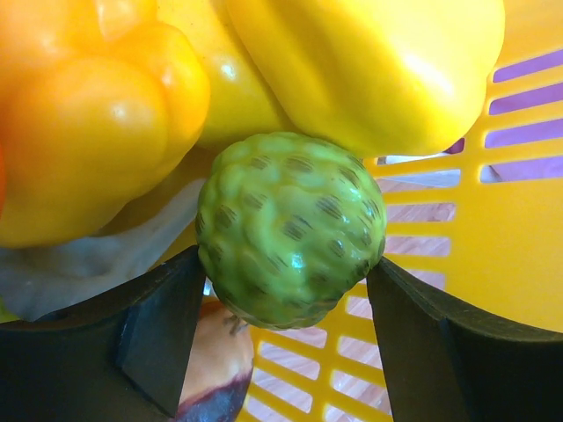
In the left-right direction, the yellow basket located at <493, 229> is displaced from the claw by three inches right.
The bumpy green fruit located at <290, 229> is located two inches from the end effector's fingertips.
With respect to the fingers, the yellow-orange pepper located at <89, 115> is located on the left.
